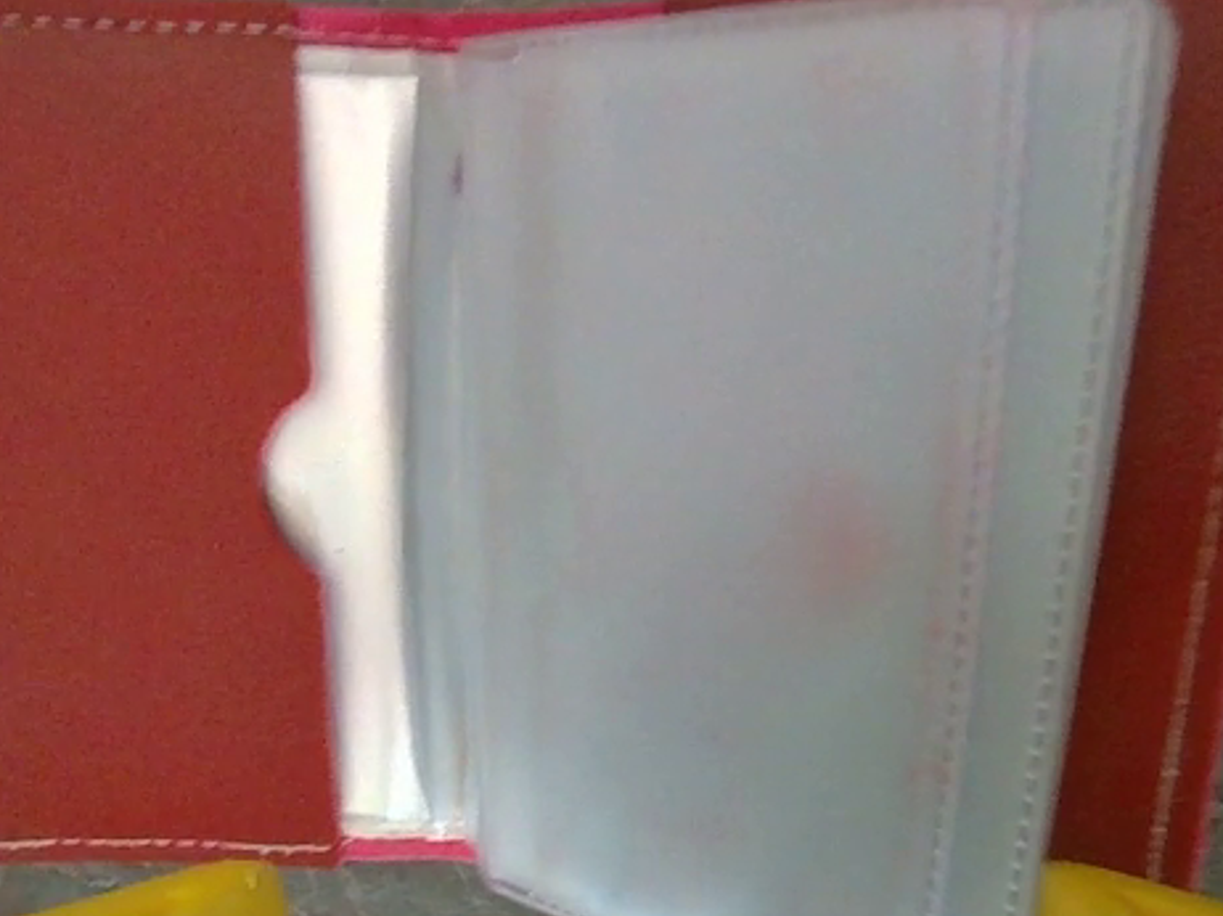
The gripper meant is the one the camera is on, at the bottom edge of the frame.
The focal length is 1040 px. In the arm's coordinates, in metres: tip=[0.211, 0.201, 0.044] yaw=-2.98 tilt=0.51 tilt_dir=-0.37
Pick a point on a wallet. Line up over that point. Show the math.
Wallet: at (647, 459)
Spot straight below the gripper: (711, 844)
Offset right in the picture ≈ -0.007 m
Offset up in the picture ≈ 0.039 m
Picture right, in the arm's axes = (cos(yaw), sin(yaw)) = (cos(-2.98), sin(-2.98)) = (-0.987, -0.161)
Picture up, in the arm's axes = (-sin(yaw), cos(yaw)) = (0.161, -0.987)
Move = offset right · picture right + offset up · picture up = -0.007 · (-0.987, -0.161) + 0.039 · (0.161, -0.987) = (0.013, -0.037) m
New position = tip + move = (0.211, 0.201) + (0.013, -0.037) = (0.224, 0.164) m
Distance to move = √(0.013² + (-0.037)²) = 0.039 m
Lined up before moving (within 0.02 m)? 0.039 ≥ 0.02, so no
